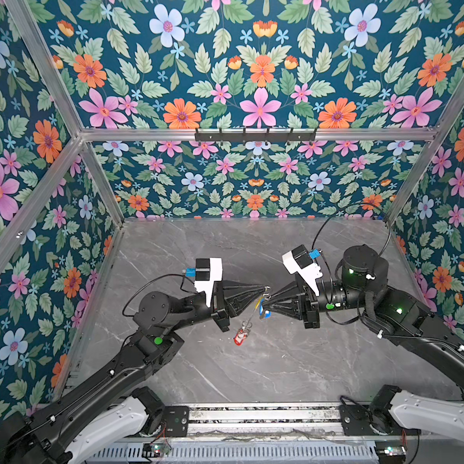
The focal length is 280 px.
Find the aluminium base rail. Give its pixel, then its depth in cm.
(207, 422), 76.7 cm
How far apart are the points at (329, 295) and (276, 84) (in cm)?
65.4
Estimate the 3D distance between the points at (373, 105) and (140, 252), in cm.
97.0
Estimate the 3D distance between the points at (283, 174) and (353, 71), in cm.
39.8
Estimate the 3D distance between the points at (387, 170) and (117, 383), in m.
1.109
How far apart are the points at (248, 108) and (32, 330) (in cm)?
90.3
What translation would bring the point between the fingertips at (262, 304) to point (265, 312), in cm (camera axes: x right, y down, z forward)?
0.6, 1.9, 1.1
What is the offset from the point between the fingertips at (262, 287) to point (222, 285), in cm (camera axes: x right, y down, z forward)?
-7.8, -0.4, -0.6
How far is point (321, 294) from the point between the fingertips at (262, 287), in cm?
10.9
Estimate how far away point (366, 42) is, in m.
0.759
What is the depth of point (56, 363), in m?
0.870
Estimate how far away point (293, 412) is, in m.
0.776
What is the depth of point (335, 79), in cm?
83.4
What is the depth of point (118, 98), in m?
0.868
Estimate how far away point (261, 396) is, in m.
0.801
